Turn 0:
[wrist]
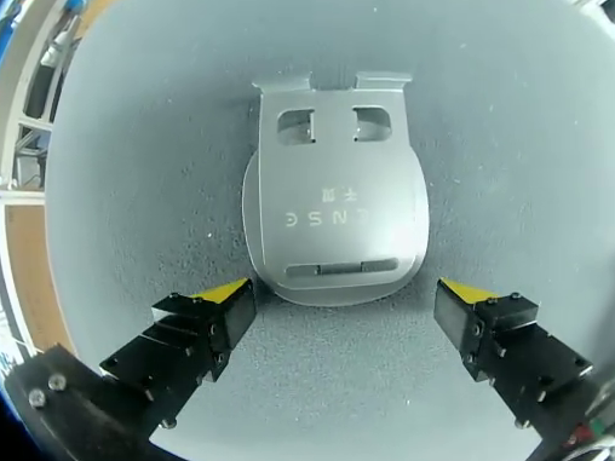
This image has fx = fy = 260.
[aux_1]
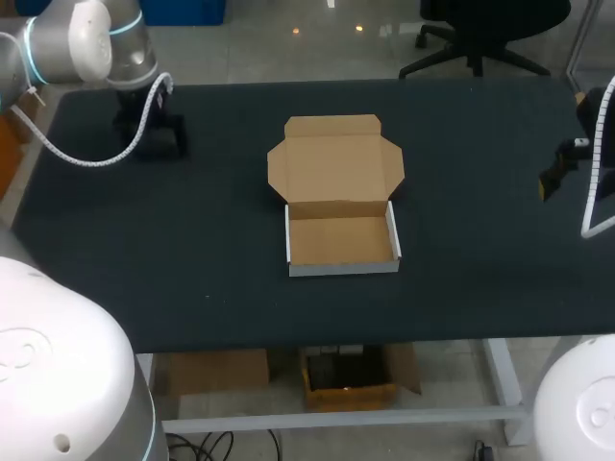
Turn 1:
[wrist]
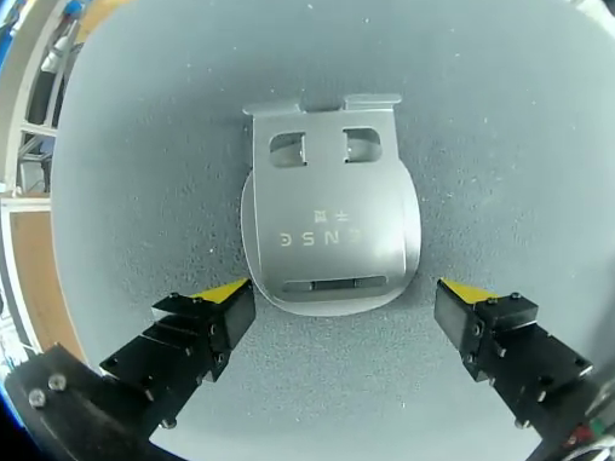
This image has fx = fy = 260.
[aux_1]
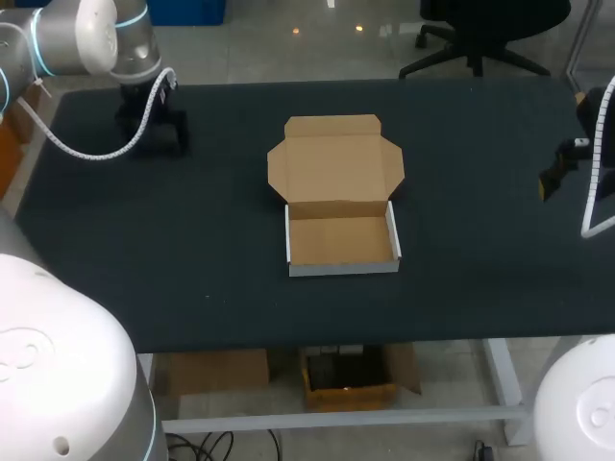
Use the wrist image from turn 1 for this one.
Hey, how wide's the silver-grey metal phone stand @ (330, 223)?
85 millimetres

